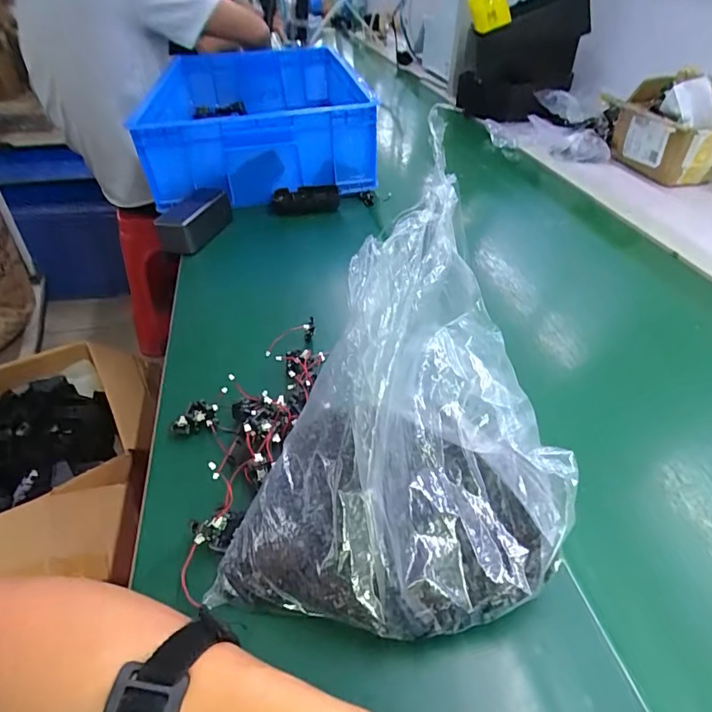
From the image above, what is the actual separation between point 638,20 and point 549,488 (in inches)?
48.82

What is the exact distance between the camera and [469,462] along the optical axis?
31.8 centimetres

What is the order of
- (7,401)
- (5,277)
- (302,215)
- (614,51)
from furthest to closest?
(5,277) > (614,51) > (7,401) > (302,215)

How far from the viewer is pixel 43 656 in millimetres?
228

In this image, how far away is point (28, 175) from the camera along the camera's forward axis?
67.92 inches

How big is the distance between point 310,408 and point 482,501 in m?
0.129

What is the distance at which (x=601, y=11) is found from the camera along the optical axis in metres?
1.029

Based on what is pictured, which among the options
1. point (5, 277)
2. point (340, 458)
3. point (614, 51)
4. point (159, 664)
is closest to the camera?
point (159, 664)

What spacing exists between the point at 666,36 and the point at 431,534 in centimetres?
133.2

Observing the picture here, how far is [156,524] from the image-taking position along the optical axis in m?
0.360

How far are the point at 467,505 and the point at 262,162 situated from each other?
66.0 cm

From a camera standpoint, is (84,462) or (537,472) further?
(84,462)

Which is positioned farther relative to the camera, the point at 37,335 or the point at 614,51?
the point at 37,335

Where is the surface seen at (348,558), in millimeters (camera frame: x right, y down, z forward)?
(-4, 118, 272)

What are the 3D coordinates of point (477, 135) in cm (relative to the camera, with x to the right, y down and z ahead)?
(29.8, -53.9, 114.8)

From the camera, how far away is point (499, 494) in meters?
0.307

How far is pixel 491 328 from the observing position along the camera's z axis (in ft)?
1.242

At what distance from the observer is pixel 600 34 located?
107.1 cm

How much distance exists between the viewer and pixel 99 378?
3.455 feet

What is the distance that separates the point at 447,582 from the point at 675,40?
1.362m

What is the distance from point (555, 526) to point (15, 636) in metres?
0.292

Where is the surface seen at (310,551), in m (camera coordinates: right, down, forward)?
(-0.028, 0.119, 0.285)

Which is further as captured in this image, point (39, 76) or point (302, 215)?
point (39, 76)
